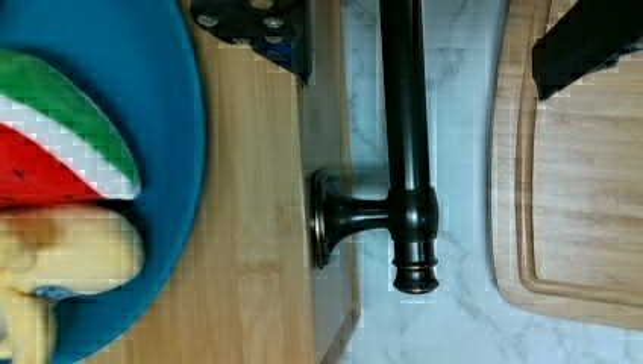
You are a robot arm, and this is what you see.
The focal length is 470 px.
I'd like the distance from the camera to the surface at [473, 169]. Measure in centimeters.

32.1 cm

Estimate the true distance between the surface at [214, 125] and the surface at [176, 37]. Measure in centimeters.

4.3 cm

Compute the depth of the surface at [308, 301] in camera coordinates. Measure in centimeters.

22.1 cm

